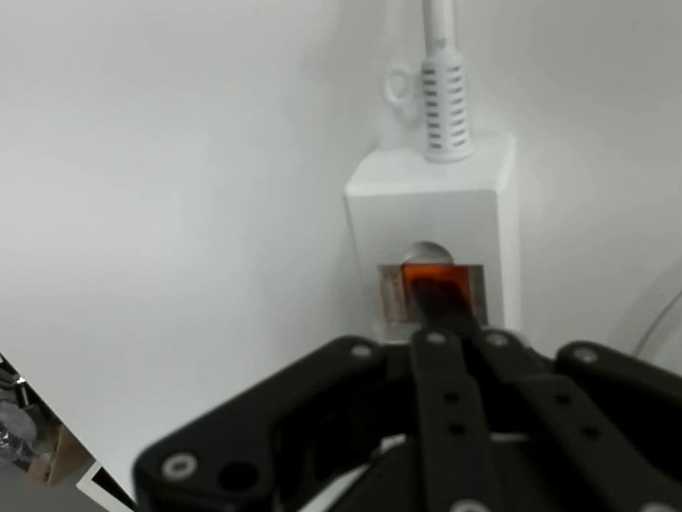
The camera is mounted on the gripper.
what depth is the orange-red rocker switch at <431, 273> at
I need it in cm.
roughly 16.4 cm
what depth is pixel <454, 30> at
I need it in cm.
roughly 15.3 cm
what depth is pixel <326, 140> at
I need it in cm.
roughly 19.8 cm
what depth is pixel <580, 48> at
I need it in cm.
roughly 15.7 cm
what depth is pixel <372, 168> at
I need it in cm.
roughly 17.1 cm
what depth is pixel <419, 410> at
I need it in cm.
roughly 9.4 cm
